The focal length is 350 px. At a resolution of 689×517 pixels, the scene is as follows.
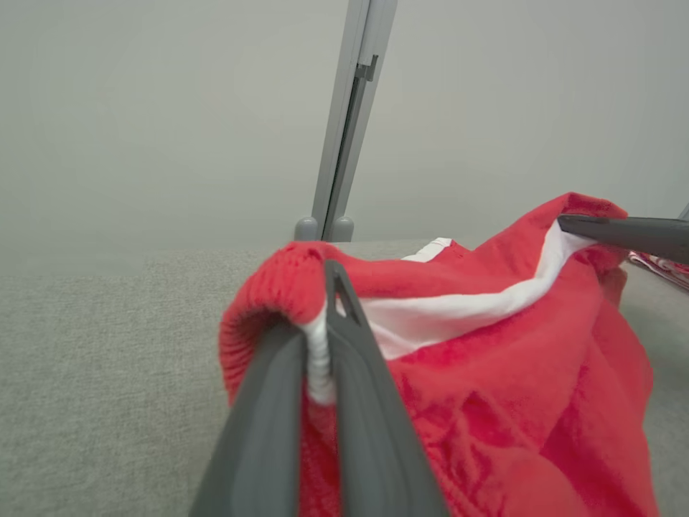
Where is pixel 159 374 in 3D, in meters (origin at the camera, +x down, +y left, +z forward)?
(0.056, 0.090, 0.167)

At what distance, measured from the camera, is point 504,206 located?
76.4 cm

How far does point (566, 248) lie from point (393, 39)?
397mm

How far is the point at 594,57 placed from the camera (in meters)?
0.620

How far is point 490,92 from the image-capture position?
59.1 centimetres

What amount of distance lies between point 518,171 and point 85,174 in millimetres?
751

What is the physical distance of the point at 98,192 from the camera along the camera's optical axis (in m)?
0.461

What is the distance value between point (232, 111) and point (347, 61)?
175mm

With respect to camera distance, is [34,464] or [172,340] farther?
[172,340]

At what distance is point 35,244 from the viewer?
18.38 inches

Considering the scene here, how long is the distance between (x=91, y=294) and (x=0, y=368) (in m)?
0.062

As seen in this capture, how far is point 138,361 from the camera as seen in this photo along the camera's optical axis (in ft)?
0.562

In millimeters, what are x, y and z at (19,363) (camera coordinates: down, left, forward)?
(51, 157, 158)

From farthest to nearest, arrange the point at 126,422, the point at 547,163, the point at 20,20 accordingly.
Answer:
the point at 547,163, the point at 20,20, the point at 126,422

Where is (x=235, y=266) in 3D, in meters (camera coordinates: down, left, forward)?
(0.006, 0.081, 0.259)

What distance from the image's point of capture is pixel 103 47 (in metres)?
0.374

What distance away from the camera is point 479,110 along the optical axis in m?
0.605

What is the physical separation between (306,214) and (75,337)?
0.449 meters

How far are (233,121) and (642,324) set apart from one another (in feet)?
1.628

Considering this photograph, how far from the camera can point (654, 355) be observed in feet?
0.840

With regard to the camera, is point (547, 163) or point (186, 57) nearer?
point (186, 57)

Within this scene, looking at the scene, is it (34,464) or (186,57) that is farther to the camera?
(186,57)

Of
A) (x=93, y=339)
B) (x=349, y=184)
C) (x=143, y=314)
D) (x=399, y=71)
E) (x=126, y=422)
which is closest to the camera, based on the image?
(x=126, y=422)
